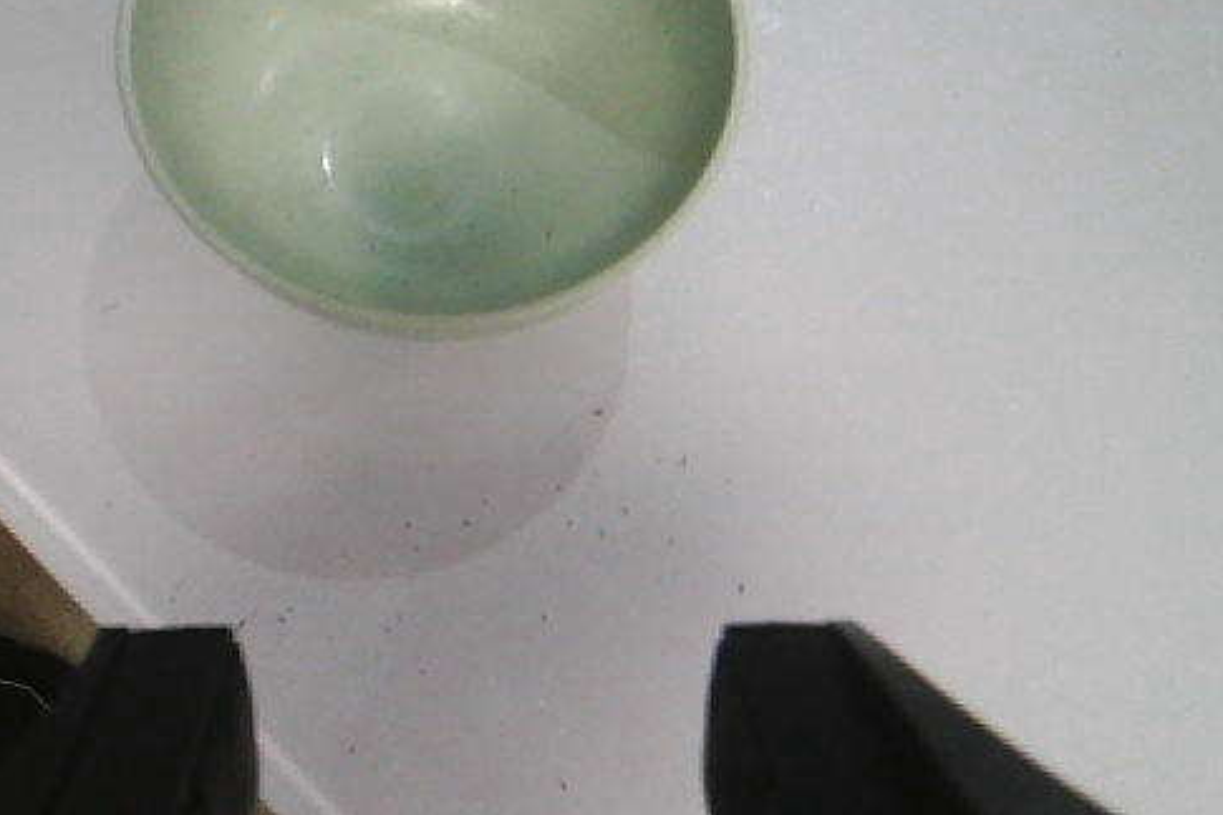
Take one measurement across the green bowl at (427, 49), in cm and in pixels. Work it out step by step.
True size ≈ 12.7 cm
Opposite edges: (122, 70), (735, 70)
Size in pixels = 735 - 122 = 613 px
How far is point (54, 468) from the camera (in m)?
0.30
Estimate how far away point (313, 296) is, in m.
0.25
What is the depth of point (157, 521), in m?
0.29
